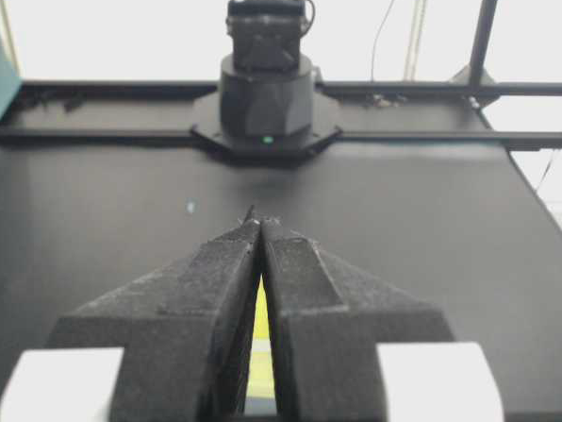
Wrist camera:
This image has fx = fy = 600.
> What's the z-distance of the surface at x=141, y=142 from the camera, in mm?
About 725 millimetres
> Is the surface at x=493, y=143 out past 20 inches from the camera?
Yes
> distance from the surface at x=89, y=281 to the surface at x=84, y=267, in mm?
About 22 millimetres
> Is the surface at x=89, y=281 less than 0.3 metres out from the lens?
No
